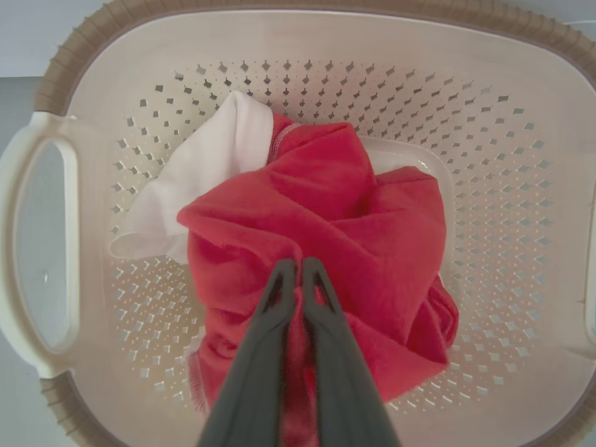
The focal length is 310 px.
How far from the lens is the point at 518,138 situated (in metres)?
0.162

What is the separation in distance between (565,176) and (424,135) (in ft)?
0.282

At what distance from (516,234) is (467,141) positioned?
0.210 ft

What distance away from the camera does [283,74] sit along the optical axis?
0.551ft

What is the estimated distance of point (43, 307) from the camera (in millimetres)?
254

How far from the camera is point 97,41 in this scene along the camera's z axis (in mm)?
128

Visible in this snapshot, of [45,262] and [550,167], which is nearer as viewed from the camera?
[550,167]

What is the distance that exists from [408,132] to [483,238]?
0.284ft

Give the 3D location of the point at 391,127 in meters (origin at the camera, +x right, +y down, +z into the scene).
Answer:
(0.066, -0.067, 0.209)

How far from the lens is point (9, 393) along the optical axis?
0.841 ft

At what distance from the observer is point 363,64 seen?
0.159 m

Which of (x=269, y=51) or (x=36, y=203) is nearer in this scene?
(x=269, y=51)

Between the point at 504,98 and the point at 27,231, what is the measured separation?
1.196ft

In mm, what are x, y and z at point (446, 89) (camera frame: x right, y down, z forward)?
(86, -77, 169)

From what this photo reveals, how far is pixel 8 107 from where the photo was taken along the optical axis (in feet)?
0.801

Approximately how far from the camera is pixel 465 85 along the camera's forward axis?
6.34 inches

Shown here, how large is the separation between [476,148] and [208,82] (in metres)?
0.166

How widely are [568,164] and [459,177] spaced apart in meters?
0.064

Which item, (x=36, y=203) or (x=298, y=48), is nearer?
(x=298, y=48)

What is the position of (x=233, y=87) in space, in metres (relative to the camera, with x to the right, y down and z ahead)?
(-0.037, -0.079, 0.173)

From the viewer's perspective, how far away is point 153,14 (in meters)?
0.129
